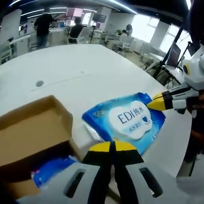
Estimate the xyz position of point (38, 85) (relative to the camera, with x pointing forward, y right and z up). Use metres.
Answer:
(0.304, -0.268, 0.068)

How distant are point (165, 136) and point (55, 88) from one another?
0.46 meters

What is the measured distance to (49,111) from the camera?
22.9 centimetres

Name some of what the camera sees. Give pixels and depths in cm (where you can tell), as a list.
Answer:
- round grommet (39, 83): 31.2 cm
- open cardboard shoe box (24, 136)

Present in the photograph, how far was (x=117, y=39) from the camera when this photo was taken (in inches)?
116.24

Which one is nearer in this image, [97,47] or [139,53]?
[97,47]

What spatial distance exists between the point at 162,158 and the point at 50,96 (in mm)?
391

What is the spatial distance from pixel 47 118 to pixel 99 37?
14.196 ft

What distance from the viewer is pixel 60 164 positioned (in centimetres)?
12.1

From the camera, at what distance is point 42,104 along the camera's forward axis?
217 mm

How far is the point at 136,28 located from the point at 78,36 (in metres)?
3.86

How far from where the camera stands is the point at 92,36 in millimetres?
3137

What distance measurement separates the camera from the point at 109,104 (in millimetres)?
162

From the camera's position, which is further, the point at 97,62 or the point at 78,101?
the point at 97,62

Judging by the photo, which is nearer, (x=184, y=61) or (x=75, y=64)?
(x=184, y=61)

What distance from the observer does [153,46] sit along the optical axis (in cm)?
333.4

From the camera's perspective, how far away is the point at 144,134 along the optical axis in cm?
14.7

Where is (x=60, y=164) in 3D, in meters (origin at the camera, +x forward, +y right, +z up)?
(0.121, -0.078, -0.112)
